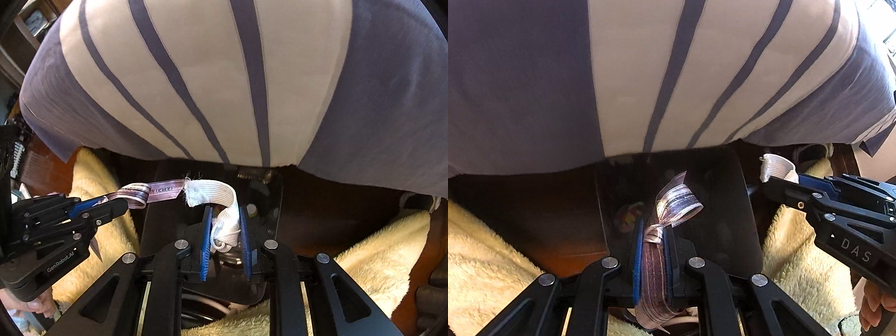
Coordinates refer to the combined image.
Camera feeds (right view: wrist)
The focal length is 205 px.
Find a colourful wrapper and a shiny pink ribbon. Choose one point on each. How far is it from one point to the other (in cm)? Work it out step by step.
Colourful wrapper: pixel (628, 217), depth ≈ 21.2 cm
Shiny pink ribbon: pixel (676, 204), depth ≈ 12.7 cm
Gap across the image ≈ 4.9 cm
Depth gap = 21.2 - 12.7 = 8.5 cm
Straight-line distance = √(gap across the image² + depth gap²) = √(4.9² + 8.5²) = 9.8 cm
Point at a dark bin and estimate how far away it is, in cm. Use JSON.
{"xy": [719, 197], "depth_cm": 24.5}
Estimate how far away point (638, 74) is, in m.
0.109
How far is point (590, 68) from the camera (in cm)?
9.5
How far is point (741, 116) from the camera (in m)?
0.183
